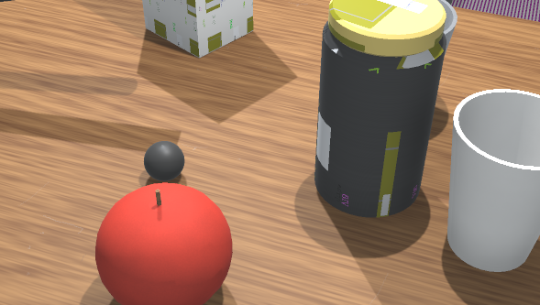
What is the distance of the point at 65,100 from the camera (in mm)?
601

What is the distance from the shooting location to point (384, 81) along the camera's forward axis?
1.358 ft

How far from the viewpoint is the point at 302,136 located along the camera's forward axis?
56.3 centimetres

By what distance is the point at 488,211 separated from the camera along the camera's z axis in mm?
418

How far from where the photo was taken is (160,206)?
1.306ft

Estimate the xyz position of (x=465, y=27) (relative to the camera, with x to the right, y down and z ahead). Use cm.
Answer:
(19.6, -12.5, 70.0)

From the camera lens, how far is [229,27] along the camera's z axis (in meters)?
0.662

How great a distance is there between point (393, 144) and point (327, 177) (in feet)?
0.193

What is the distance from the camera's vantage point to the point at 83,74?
0.630 meters

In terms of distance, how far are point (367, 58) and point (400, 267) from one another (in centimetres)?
14.1

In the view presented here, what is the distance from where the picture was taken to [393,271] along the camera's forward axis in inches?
17.96

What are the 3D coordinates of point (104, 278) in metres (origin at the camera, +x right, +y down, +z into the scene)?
(-0.093, 0.071, 0.403)

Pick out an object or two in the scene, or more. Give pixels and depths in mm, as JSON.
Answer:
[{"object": "jar", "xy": [377, 96], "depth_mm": 421}, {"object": "ball", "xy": [164, 160], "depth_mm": 504}, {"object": "cup", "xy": [501, 190], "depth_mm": 402}]

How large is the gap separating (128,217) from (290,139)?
195mm
